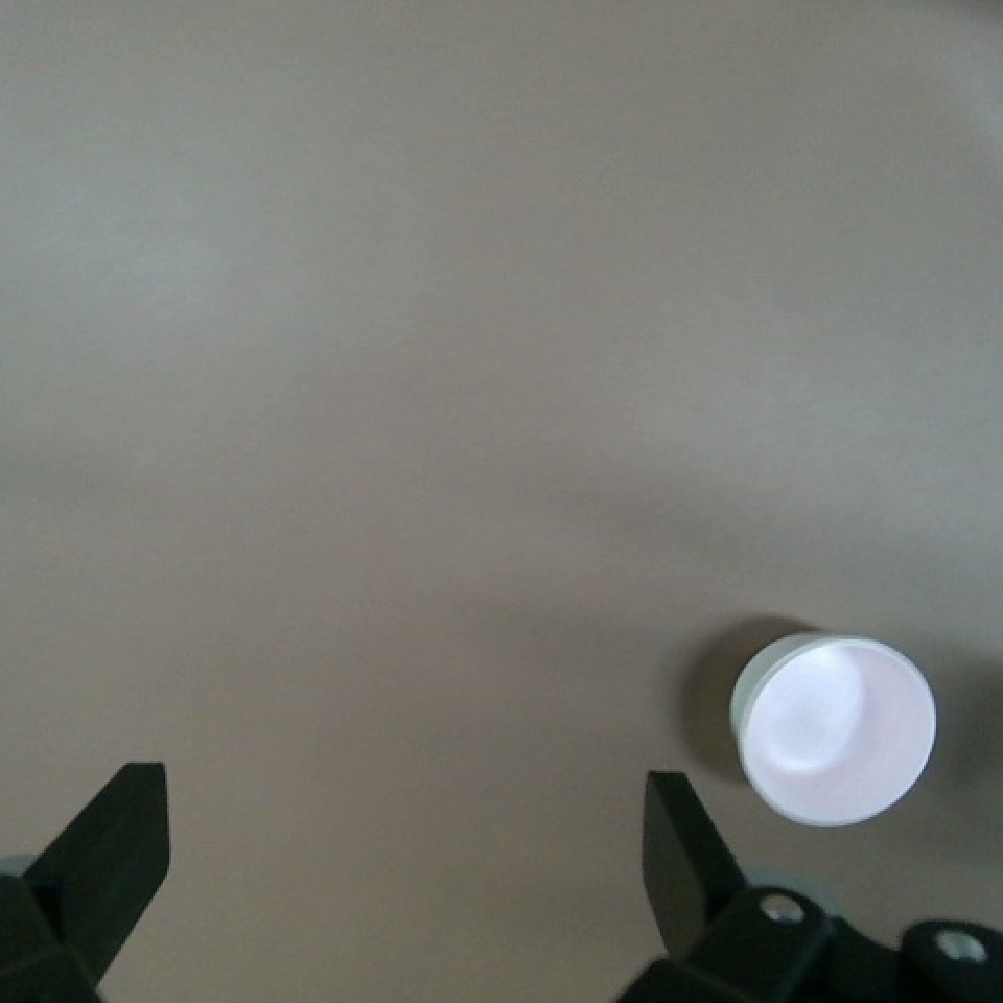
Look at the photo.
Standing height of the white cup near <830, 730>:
0.042 m.
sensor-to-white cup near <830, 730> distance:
0.520 m.
